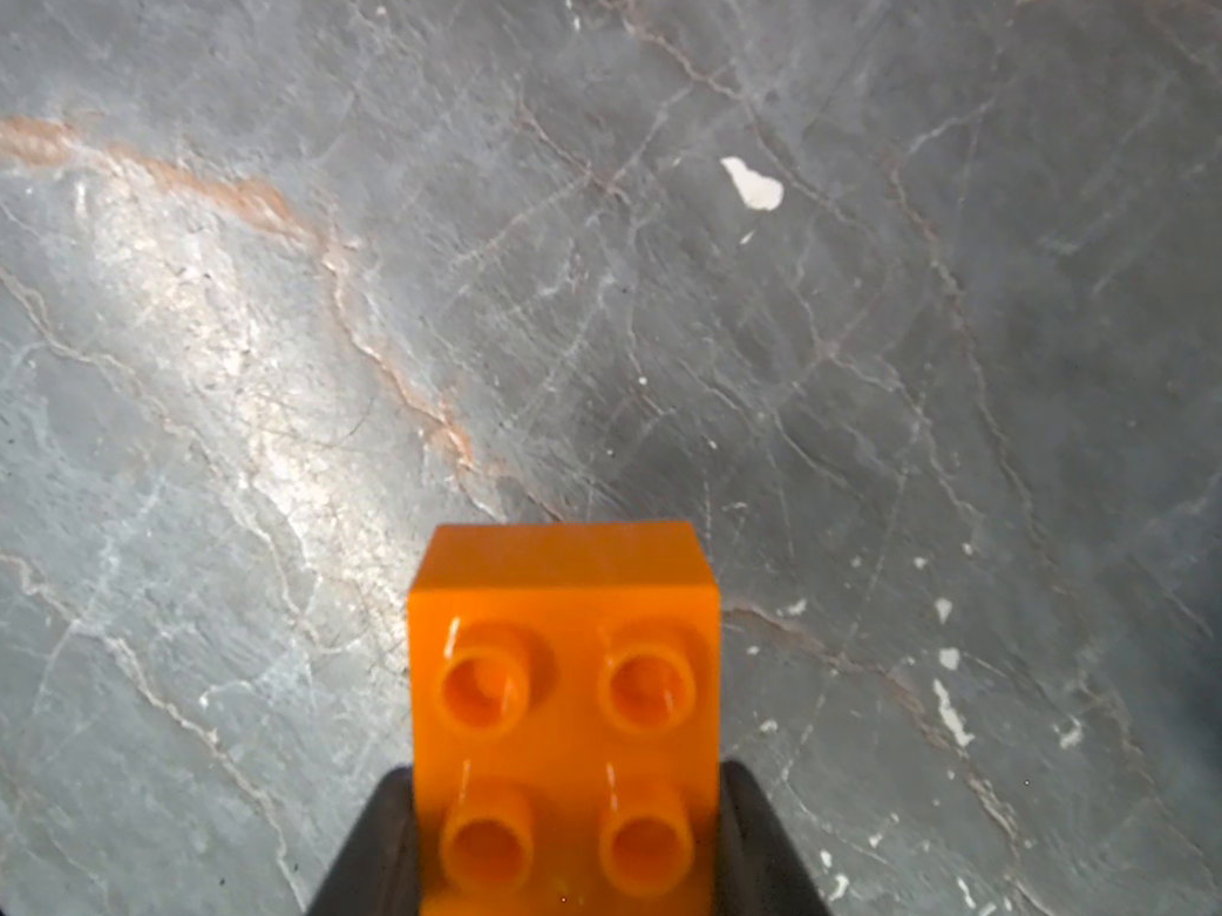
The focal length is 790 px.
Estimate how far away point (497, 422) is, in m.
0.14
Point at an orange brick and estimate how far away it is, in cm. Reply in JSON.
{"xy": [556, 619], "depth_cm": 8.0}
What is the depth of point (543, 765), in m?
0.08
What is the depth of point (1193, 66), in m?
0.13
